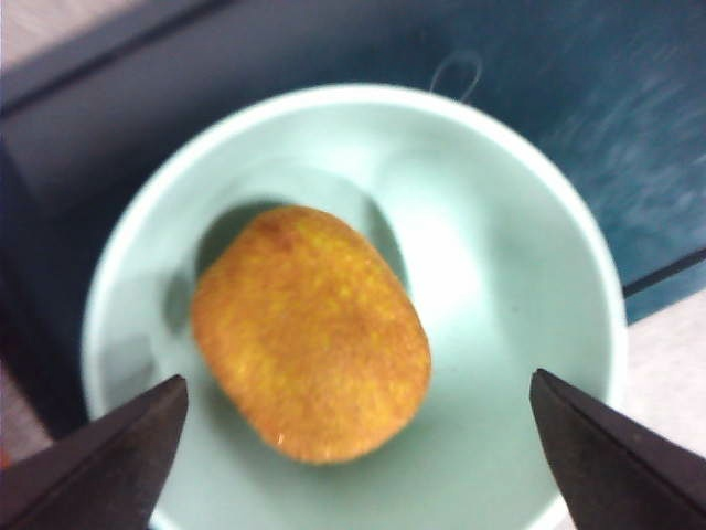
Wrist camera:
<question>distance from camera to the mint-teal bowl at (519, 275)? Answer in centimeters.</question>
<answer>16 centimeters, roughly.</answer>
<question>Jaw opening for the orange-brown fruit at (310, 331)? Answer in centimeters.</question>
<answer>Around 6 centimeters, I'd say.</answer>
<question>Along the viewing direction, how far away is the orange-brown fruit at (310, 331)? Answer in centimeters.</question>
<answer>The depth is 13 centimeters.</answer>
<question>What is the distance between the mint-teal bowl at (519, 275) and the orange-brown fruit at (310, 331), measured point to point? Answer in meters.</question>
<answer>Looks like 0.07 meters.</answer>
